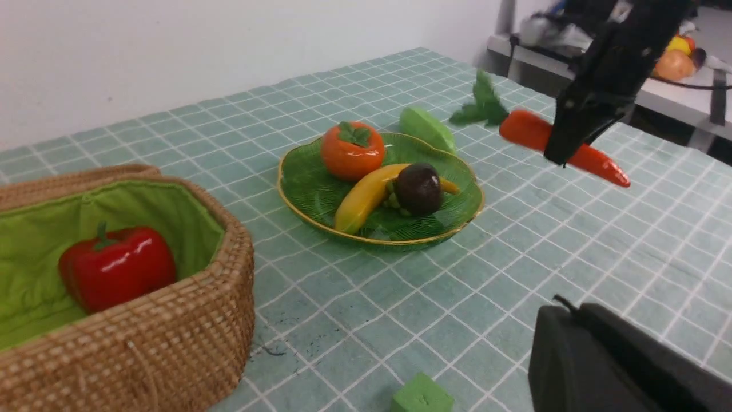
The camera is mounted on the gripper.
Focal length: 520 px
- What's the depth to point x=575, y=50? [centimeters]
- 118.2 cm
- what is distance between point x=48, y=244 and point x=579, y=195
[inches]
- 24.4 in
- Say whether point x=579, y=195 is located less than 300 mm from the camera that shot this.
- no
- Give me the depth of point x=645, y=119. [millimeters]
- 1127 mm
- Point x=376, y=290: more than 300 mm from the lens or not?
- yes
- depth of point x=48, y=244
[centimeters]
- 41.0 cm
